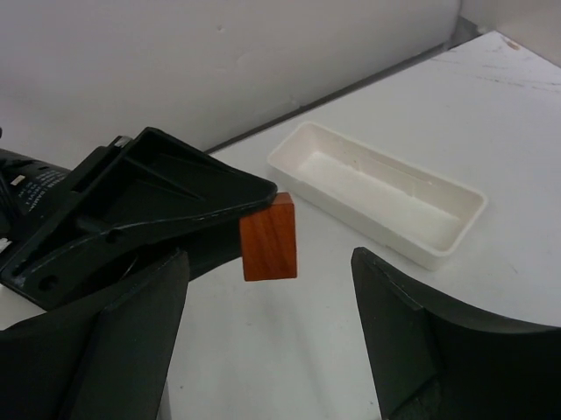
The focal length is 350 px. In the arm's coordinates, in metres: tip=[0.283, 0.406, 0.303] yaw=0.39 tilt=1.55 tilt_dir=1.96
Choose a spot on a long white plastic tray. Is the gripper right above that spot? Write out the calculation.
Long white plastic tray: at (417, 212)
Spot straight below the gripper: (339, 393)
Gap right in the picture ≈ 0.127 m
Gap up in the picture ≈ 0.205 m
Picture right, in the arm's axes = (cos(yaw), sin(yaw)) = (cos(0.39), sin(0.39)) = (0.925, 0.380)
Picture up, in the arm's axes = (-sin(yaw), cos(yaw)) = (-0.380, 0.925)
Move = gap right × picture right + gap up × picture up = 0.127 × (0.925, 0.380) + 0.205 × (-0.380, 0.925) = (0.040, 0.238) m
Goal = tip + move = (0.283, 0.406) + (0.040, 0.238) = (0.323, 0.644) m
Length of the move = √(0.040² + 0.238²) = 0.241 m
Lined up (within 0.02 m)? 0.241 ≥ 0.02, so no
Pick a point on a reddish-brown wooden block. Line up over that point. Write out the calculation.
Reddish-brown wooden block: at (267, 232)
Spot straight below the gripper: (339, 393)
Gap right in the picture ≈ -0.007 m
Gap up in the picture ≈ 0.029 m
Picture right, in the arm's axes = (cos(yaw), sin(yaw)) = (cos(0.39), sin(0.39)) = (0.925, 0.380)
Picture up, in the arm's axes = (-sin(yaw), cos(yaw)) = (-0.380, 0.925)
Move = gap right × picture right + gap up × picture up = -0.007 × (0.925, 0.380) + 0.029 × (-0.380, 0.925) = (-0.017, 0.024) m
Goal = tip + move = (0.283, 0.406) + (-0.017, 0.024) = (0.266, 0.430) m
Length of the move = √((-0.017)² + 0.024²) = 0.029 m
Lined up already (within 0.02 m)? 0.029 ≥ 0.02, so no
